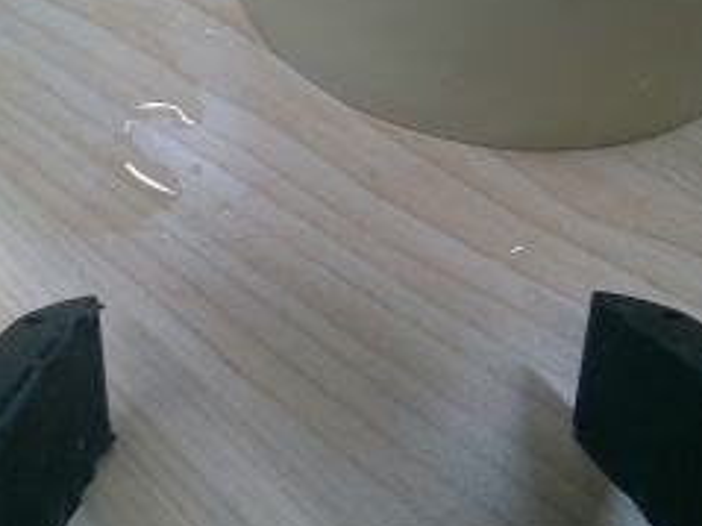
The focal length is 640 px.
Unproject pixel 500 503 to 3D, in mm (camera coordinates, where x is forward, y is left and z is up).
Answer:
(98, -23, -37)

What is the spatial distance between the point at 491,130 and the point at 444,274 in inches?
1.32

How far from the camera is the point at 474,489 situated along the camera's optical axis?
99mm

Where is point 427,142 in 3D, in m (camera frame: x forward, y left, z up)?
(0.136, -0.015, 0.025)

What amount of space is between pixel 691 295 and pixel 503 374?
0.130ft

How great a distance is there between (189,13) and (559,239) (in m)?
0.099

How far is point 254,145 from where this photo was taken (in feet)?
0.431

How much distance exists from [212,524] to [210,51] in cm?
10.3

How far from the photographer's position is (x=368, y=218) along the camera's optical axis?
0.124 metres

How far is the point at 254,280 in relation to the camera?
0.115m

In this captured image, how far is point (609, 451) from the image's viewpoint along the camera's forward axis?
0.286 ft

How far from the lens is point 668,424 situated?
0.075 m

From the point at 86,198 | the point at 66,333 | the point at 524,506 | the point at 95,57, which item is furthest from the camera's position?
the point at 95,57

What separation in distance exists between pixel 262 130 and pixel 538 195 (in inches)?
2.25

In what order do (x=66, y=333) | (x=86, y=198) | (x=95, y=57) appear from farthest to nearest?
(x=95, y=57) > (x=86, y=198) > (x=66, y=333)

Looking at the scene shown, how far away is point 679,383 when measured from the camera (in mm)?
73

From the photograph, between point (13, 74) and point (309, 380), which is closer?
point (309, 380)

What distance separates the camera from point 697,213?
0.431 feet

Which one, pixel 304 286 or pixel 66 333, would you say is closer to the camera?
pixel 66 333

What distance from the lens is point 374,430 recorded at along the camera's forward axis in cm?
10.2

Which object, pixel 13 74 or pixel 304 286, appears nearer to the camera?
pixel 304 286

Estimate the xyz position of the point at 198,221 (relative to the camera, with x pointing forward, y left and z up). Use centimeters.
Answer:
(12.0, 2.9, 0.8)
